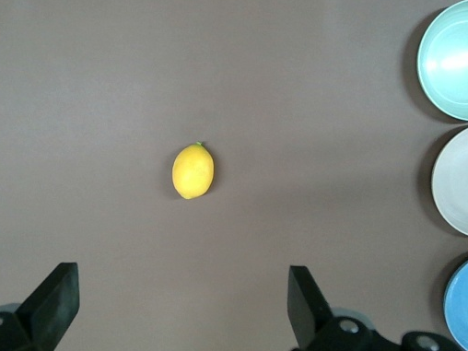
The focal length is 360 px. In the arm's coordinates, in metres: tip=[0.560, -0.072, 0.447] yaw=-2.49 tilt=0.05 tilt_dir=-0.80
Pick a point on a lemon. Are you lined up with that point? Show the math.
Lemon: at (194, 163)
Where the gripper would land: (202, 179)
Offset right in the image ≈ -0.011 m
Offset up in the image ≈ 0.025 m
Image right, in the arm's axes = (cos(yaw), sin(yaw)) = (cos(-2.49), sin(-2.49)) = (-0.795, -0.606)
Image up, in the arm's axes = (-sin(yaw), cos(yaw)) = (0.606, -0.795)
Move = offset right × image right + offset up × image up = -0.011 × (-0.795, -0.606) + 0.025 × (0.606, -0.795) = (0.024, -0.013) m
New position = tip + move = (0.560, -0.072) + (0.024, -0.013) = (0.584, -0.085) m
Length of the move = √(0.024² + (-0.013)²) = 0.027 m
Lined up (within 0.02 m)? 0.027 ≥ 0.02, so no
